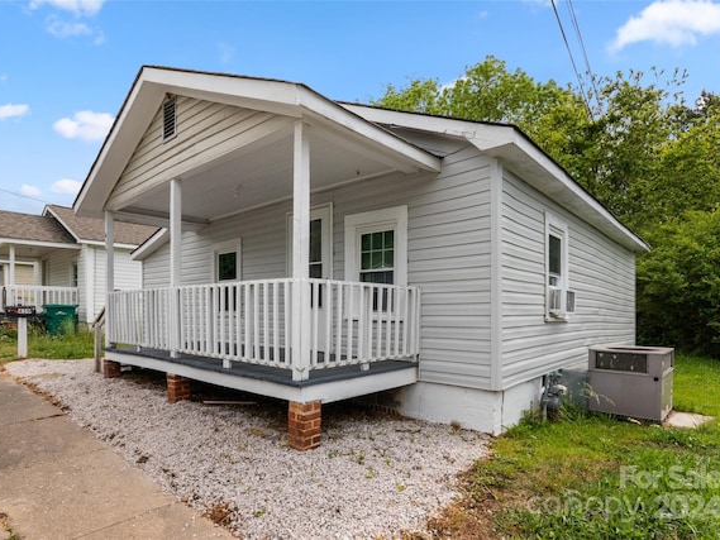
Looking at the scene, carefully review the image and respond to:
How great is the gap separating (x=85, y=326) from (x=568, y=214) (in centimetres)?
1538

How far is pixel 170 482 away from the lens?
3.34m

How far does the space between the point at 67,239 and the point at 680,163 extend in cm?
2161

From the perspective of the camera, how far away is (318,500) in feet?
9.81

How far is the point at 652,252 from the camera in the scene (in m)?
13.1

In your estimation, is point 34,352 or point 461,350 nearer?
point 461,350

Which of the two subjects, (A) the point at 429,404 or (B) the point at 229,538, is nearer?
(B) the point at 229,538

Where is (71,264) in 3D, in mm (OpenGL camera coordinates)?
(-10922, 196, -15833)

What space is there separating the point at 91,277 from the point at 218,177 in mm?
11757

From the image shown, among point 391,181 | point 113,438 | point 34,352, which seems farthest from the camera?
point 34,352

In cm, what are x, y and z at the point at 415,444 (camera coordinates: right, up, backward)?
(54, -172, -423)

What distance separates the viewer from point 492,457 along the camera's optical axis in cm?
397

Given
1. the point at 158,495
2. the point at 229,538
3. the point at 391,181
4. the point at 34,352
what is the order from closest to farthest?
the point at 229,538
the point at 158,495
the point at 391,181
the point at 34,352

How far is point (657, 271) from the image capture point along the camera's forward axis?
12593mm

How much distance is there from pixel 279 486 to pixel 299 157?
2.78 metres

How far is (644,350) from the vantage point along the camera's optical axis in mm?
5671

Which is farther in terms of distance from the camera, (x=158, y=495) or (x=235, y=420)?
(x=235, y=420)

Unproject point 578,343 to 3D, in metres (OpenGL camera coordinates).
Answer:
(3.77, -1.26, -7.52)

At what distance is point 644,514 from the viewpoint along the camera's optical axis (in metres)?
2.75

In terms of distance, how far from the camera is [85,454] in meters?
3.99

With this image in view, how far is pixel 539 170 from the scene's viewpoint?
519cm

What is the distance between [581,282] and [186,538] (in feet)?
23.6

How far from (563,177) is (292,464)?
15.7ft
